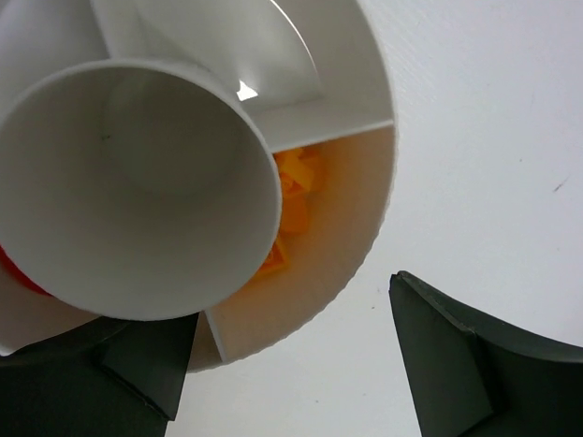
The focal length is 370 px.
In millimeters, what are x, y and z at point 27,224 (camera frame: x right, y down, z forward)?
(-57, 1, 80)

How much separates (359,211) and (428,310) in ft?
0.161

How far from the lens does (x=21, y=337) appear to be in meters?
0.110

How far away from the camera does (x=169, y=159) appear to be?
16.8cm

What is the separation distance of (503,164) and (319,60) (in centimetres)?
15.1

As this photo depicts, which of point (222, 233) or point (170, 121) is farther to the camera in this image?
point (170, 121)

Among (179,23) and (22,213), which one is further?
(179,23)

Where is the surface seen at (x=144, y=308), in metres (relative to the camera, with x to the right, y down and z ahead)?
(-0.036, 0.022, 0.090)

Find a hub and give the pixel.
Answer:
[126,171]

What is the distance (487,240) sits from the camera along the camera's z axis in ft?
0.869

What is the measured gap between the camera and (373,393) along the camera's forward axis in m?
0.303

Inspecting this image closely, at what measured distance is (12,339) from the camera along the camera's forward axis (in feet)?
0.356

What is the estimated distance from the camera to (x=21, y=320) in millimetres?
114

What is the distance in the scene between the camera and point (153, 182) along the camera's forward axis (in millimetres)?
169

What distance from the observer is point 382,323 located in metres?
0.274

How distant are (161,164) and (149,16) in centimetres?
6.3

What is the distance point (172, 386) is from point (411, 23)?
0.202 meters
